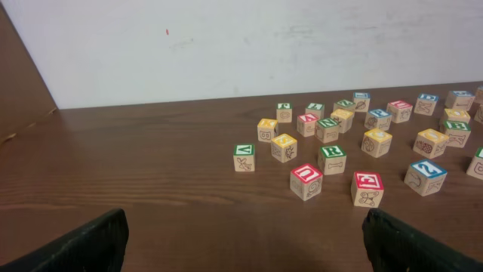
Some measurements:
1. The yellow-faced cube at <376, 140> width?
Somewhere near 1.5 inches.
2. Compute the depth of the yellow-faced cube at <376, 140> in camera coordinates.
14.3 inches, roughly.
